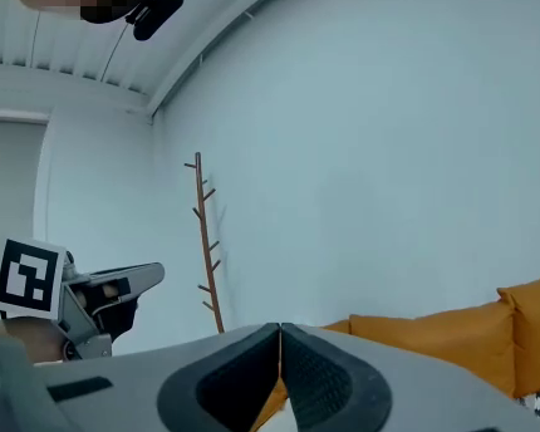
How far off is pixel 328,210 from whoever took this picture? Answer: ~0.752 meters
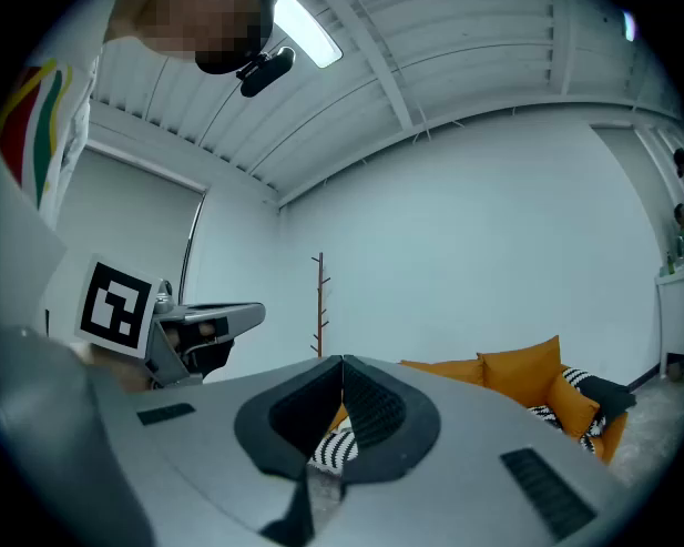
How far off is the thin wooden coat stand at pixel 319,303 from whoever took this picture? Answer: ~1.448 meters
